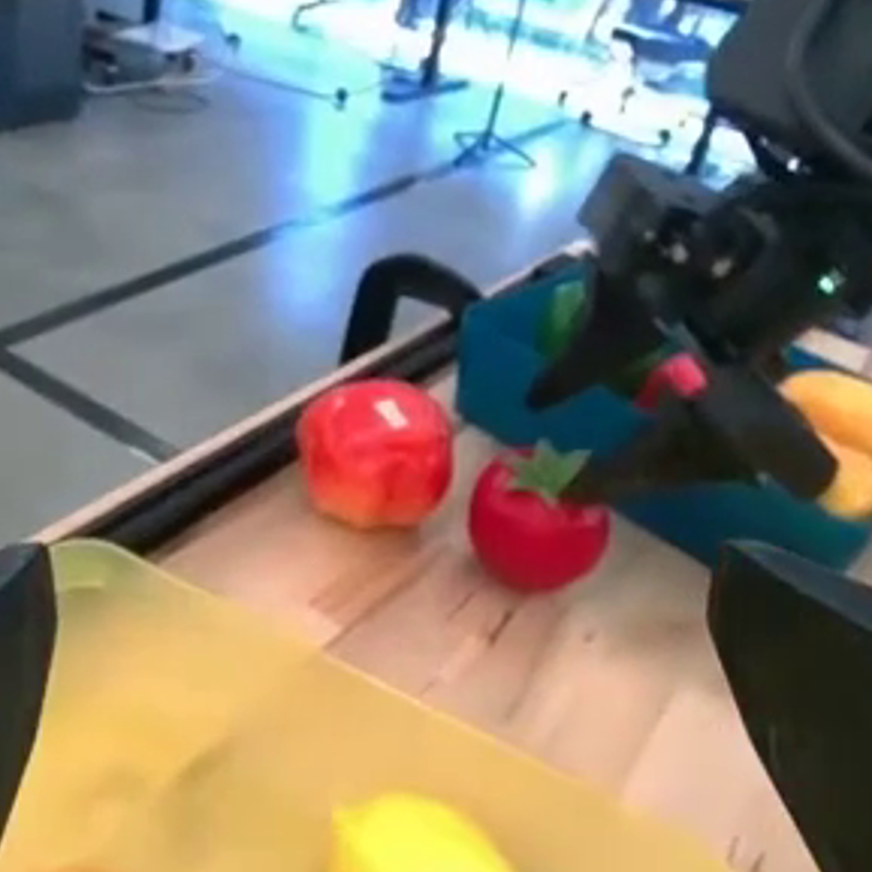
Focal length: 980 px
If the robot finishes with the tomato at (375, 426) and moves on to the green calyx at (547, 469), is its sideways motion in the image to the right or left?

right

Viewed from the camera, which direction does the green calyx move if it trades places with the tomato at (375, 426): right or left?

left

